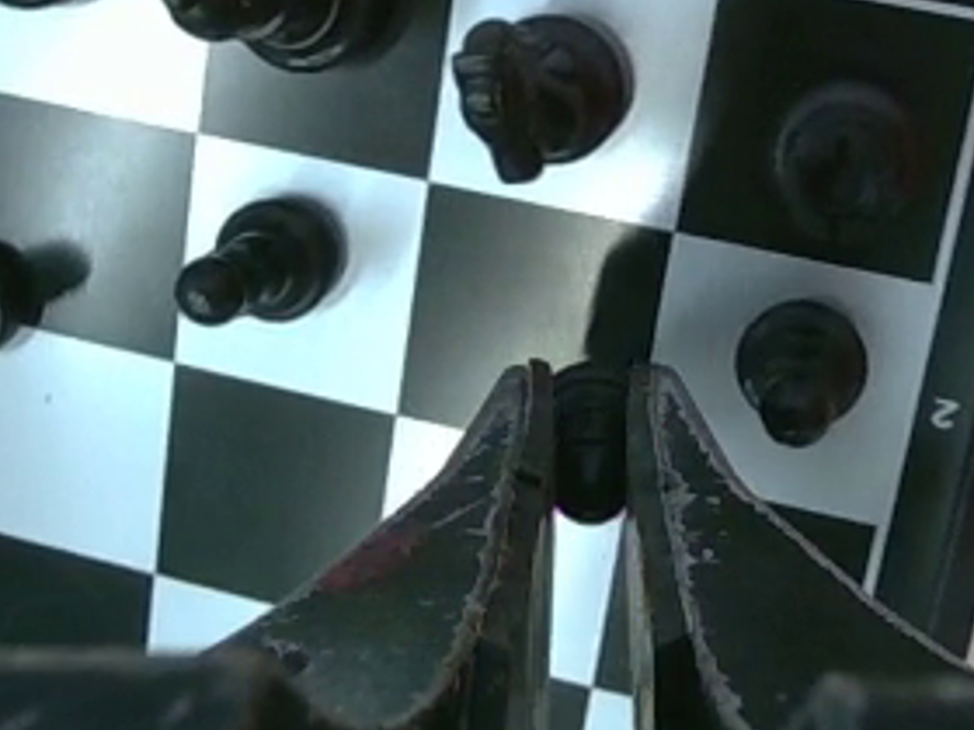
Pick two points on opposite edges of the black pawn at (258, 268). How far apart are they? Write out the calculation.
Actual size: about 1.4 cm
Edges: (255, 207), (261, 318)
Size in the image = sqrt((261 - 255)^2 + (318 - 207)^2) = 111 px
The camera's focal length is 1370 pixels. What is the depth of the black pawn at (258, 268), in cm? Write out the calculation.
Depth = focal length * actual size / size in the image = 1370 * 1.4 / 111 = 17.3 cm
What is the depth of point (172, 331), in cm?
18.2
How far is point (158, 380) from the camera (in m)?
0.184
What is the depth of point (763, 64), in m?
0.161
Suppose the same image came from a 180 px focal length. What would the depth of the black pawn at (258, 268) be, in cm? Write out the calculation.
Depth = focal length * actual size / size in the image = 180 * 1.4 / 111 = 2.3 cm
